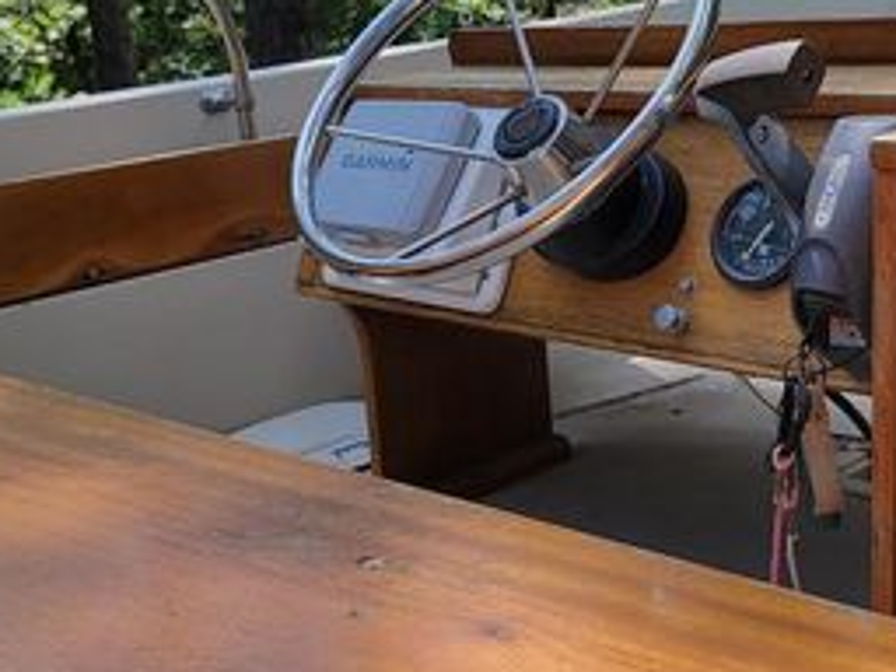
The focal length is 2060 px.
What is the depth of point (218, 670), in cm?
102.1
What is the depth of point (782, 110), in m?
1.440
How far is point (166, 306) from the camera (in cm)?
195.7
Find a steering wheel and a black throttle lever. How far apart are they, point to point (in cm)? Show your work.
Steering wheel: pixel (530, 131), depth ≈ 142.7 cm
Black throttle lever: pixel (757, 110), depth ≈ 142.1 cm
Gap in the image plane ≈ 15.7 cm
Depth gap = 142.7 - 142.1 = 0.6 cm
Straight-line distance = √(gap in the image plane² + depth gap²) = √(15.7² + 0.6²) = 15.7 cm
